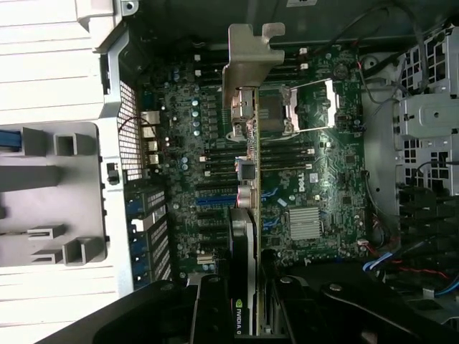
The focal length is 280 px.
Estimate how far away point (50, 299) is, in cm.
42.5
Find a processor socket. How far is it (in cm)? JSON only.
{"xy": [287, 108], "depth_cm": 38.9}
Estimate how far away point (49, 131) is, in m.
0.41
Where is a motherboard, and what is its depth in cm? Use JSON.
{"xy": [315, 178], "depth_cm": 40.0}
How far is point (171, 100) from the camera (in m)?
0.39
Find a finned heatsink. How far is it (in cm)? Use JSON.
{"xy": [304, 223], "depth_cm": 40.0}
